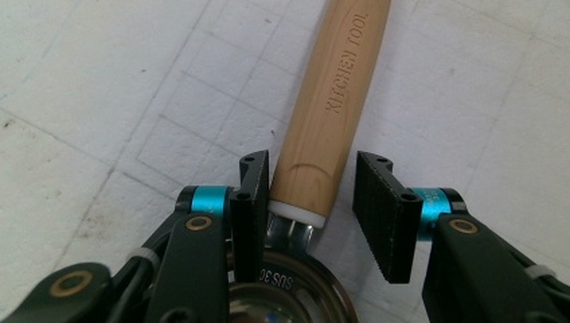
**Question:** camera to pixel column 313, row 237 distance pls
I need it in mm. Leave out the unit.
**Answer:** 109

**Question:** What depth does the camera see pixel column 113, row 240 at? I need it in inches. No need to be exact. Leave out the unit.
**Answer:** 4

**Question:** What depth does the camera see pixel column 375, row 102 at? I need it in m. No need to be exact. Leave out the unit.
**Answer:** 0.12

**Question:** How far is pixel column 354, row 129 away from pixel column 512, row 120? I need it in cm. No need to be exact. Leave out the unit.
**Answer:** 7

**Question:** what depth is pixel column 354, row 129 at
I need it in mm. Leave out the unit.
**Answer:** 96

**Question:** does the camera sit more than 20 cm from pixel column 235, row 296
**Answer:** No.

